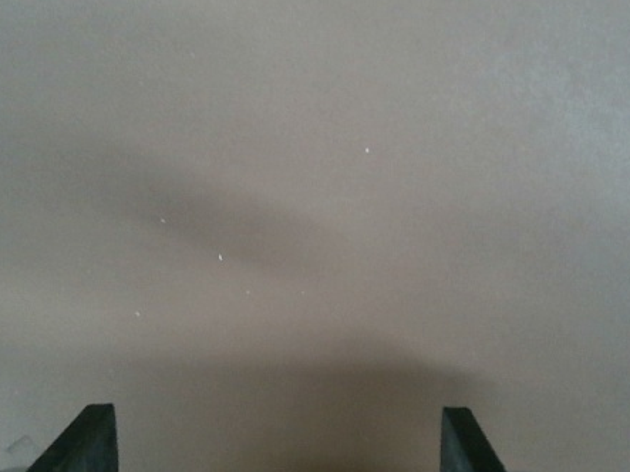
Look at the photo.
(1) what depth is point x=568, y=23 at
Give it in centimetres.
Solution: about 25.2 cm
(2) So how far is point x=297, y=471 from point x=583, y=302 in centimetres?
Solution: about 19.1 cm
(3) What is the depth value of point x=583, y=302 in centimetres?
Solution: about 29.1 cm
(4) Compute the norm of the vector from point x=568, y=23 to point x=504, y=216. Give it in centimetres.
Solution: about 9.5 cm
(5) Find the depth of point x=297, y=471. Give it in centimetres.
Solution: about 33.3 cm
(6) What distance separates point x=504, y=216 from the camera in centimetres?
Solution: about 28.0 cm
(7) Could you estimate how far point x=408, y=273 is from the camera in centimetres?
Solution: about 29.2 cm
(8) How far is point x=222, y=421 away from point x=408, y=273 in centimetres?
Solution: about 14.1 cm
